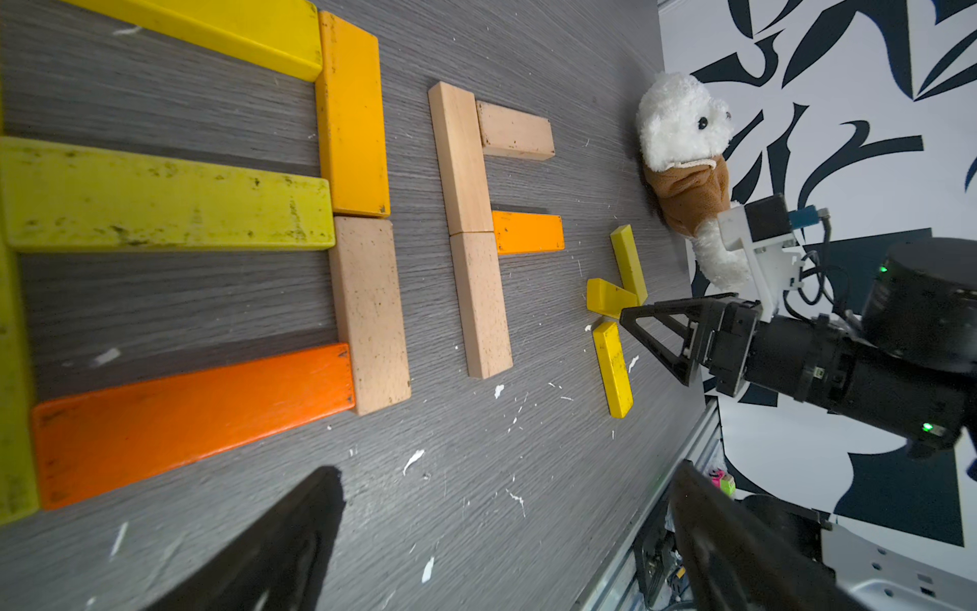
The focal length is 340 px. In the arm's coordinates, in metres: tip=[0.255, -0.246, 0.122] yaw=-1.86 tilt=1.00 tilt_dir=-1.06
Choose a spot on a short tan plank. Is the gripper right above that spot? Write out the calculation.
Short tan plank: pixel (361, 255)
Where the gripper would land: (337, 433)
Error right in the picture ≈ -0.003 m
Error up in the picture ≈ 0.080 m
Picture right, in the arm's axes = (cos(yaw), sin(yaw)) = (cos(-1.86), sin(-1.86)) = (-0.285, -0.958)
Picture up, in the arm's axes = (-sin(yaw), cos(yaw)) = (0.958, -0.285)
Move = error right × picture right + error up × picture up = -0.003 × (-0.285, -0.958) + 0.080 × (0.958, -0.285) = (0.077, -0.020) m
Goal = tip + move = (0.255, -0.246) + (0.077, -0.020) = (0.332, -0.266) m
Length of the move = √(0.077² + (-0.020)²) = 0.080 m
Lined up (within 0.02 m)? 0.080 ≥ 0.02, so no
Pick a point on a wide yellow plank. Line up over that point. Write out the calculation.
Wide yellow plank: pixel (347, 83)
Where the gripper would land: (337, 433)
Error right in the picture ≈ -0.017 m, after correcting for the viewing angle (in raw pixels, the point is right of the landing spot)
Error up in the picture ≈ 0.160 m
Picture right, in the arm's axes = (cos(yaw), sin(yaw)) = (cos(-1.86), sin(-1.86)) = (-0.285, -0.958)
Picture up, in the arm's axes = (-sin(yaw), cos(yaw)) = (0.958, -0.285)
Move = error right × picture right + error up × picture up = -0.017 × (-0.285, -0.958) + 0.160 × (0.958, -0.285) = (0.158, -0.029) m
Goal = tip + move = (0.255, -0.246) + (0.158, -0.029) = (0.413, -0.275) m
Length of the move = √(0.158² + (-0.029)²) = 0.161 m
Lined up already (within 0.02 m)? 0.161 ≥ 0.02, so no
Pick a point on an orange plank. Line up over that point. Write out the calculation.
Orange plank: pixel (113, 436)
Where the gripper would land: (337, 433)
Error right in the picture ≈ -0.075 m
Error up in the picture ≈ 0.011 m
Picture right, in the arm's axes = (cos(yaw), sin(yaw)) = (cos(-1.86), sin(-1.86)) = (-0.285, -0.958)
Picture up, in the arm's axes = (-sin(yaw), cos(yaw)) = (0.958, -0.285)
Move = error right × picture right + error up × picture up = -0.075 × (-0.285, -0.958) + 0.011 × (0.958, -0.285) = (0.032, 0.069) m
Goal = tip + move = (0.255, -0.246) + (0.032, 0.069) = (0.287, -0.177) m
Length of the move = √(0.032² + 0.069²) = 0.076 m
Lined up already (within 0.02 m)? 0.076 ≥ 0.02, so no
